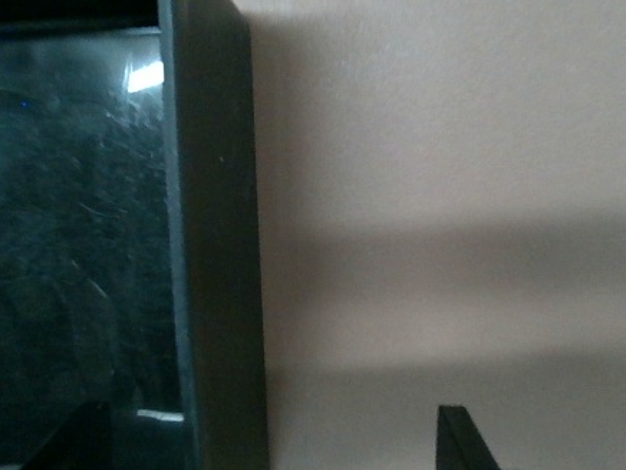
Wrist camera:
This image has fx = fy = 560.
The spot at pixel column 498, row 286 and the spot at pixel column 7, row 349: which is further from the camera?
Answer:
spot at pixel column 7, row 349
Does the camera see the spot at pixel column 575, row 81 from a shorter distance than the spot at pixel column 300, row 312?
Answer:
Yep.
Find the distance between the spot at pixel column 608, row 321 and the camera. [millimetres] Number only.
Answer:
224
The spot at pixel column 177, row 163 further away than the spot at pixel column 461, row 273?
Answer:
Nope.
How far is the spot at pixel column 300, row 312 from the spot at pixel column 7, row 349? [millimetres] Number only.
Answer:
146
